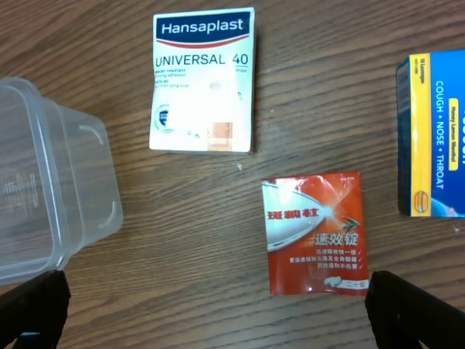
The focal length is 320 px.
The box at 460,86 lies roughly 8.6 in from the fingertips.
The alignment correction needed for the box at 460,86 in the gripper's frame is 6.4 in to the right and 1.5 in up.
